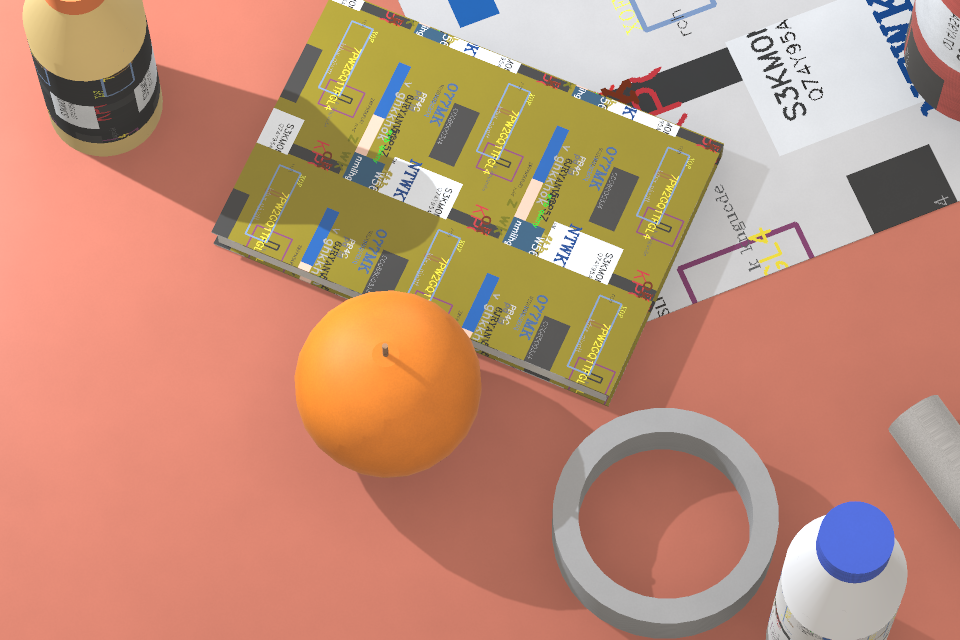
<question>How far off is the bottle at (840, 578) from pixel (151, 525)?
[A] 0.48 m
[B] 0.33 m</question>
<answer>[B]</answer>
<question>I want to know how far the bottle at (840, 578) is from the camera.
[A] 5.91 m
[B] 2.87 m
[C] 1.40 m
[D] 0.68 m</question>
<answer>[C]</answer>
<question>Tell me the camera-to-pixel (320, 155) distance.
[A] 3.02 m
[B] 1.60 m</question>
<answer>[B]</answer>
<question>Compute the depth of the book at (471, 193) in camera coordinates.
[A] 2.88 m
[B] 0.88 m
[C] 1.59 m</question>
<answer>[C]</answer>
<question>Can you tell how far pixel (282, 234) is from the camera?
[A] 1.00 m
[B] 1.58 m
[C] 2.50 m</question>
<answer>[B]</answer>
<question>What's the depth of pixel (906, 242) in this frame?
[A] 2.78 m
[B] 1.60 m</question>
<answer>[B]</answer>
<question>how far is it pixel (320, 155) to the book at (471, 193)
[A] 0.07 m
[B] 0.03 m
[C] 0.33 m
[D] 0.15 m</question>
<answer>[A]</answer>
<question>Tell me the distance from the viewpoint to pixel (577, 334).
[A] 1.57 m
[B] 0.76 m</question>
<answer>[A]</answer>
